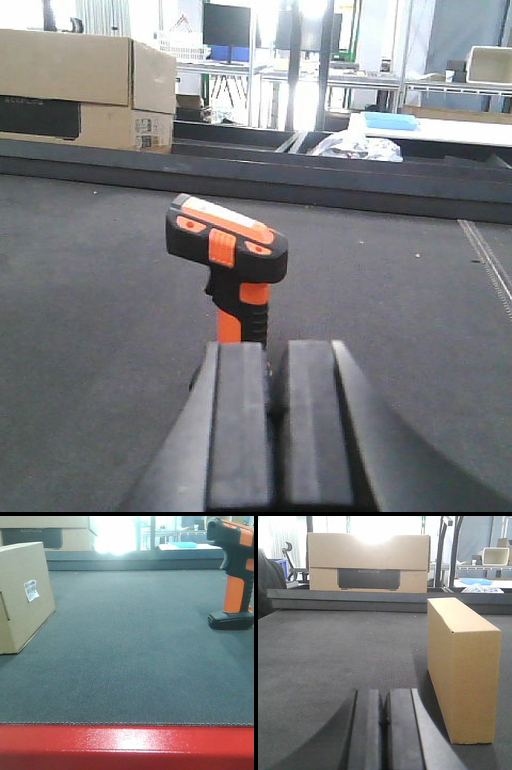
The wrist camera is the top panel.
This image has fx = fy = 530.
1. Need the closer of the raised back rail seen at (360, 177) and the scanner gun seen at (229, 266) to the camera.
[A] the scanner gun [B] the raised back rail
A
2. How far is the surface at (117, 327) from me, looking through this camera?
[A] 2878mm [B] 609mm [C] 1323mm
B
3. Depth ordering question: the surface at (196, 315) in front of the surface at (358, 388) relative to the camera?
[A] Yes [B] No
B
